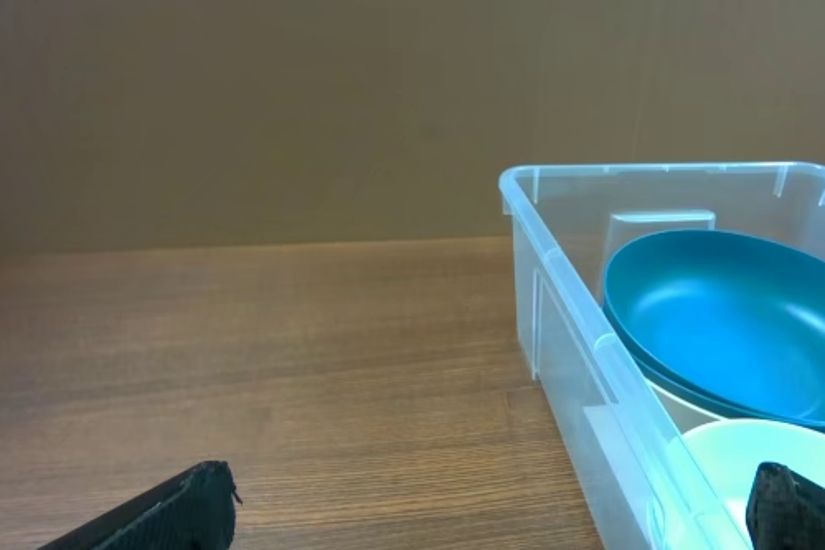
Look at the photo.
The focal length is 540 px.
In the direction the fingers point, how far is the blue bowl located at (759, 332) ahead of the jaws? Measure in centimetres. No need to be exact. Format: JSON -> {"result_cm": 28}
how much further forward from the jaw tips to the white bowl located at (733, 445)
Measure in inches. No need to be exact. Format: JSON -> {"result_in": 5}
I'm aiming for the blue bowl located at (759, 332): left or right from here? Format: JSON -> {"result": "right"}
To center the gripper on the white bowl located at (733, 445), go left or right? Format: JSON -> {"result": "right"}
